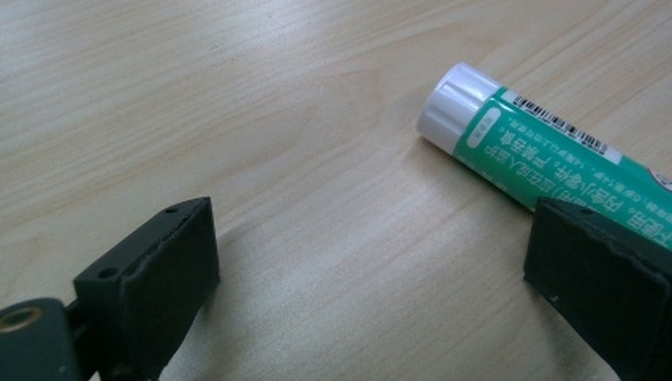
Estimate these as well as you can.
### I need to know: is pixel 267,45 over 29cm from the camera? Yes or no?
no

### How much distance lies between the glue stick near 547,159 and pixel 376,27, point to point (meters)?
About 0.094m, straight-line.

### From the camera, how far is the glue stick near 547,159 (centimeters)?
9.5cm from the camera.

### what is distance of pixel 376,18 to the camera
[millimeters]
154mm or so.

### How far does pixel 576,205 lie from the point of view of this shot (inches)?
Maybe 3.4in.

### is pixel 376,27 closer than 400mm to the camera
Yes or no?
yes

